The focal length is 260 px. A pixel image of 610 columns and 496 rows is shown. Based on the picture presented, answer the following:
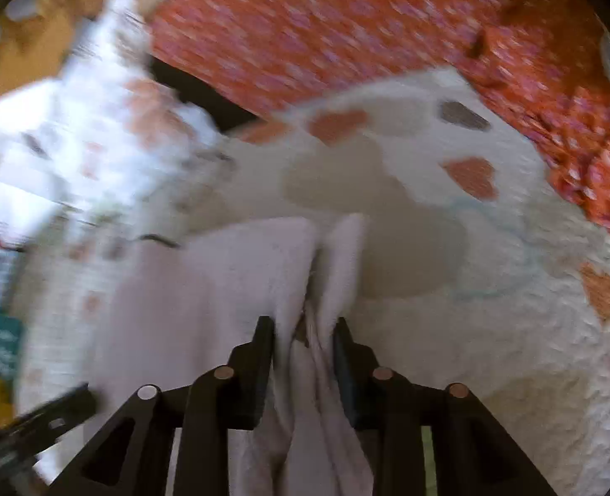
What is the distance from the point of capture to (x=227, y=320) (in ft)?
0.559

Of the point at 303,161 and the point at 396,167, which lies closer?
the point at 396,167

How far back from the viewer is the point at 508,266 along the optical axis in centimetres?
15.1

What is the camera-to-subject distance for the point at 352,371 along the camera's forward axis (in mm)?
81

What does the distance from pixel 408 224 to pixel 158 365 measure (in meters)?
0.239

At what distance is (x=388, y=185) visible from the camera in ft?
0.744

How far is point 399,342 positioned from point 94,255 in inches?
20.00

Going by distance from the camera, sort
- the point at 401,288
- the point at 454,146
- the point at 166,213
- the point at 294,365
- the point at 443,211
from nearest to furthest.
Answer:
the point at 294,365 → the point at 401,288 → the point at 443,211 → the point at 454,146 → the point at 166,213

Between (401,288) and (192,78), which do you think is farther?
(192,78)

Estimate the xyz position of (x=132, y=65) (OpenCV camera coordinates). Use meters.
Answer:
(-0.278, -0.303, 0.268)

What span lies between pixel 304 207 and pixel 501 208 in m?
0.187

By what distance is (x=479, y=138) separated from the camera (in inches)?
8.81

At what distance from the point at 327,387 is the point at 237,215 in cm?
20.3

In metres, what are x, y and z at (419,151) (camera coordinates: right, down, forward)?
(0.121, -0.102, 0.237)

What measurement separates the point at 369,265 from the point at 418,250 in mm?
41

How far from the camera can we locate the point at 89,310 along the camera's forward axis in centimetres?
28.8

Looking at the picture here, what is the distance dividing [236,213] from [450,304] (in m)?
0.222

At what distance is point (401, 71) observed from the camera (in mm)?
356

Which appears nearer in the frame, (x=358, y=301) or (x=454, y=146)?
(x=358, y=301)

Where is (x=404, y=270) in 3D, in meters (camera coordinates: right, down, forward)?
(0.074, 0.016, 0.181)

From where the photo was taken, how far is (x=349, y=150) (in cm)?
26.7

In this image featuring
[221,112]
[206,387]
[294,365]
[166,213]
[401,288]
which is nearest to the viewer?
[206,387]

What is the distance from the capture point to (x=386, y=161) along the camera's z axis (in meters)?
0.243
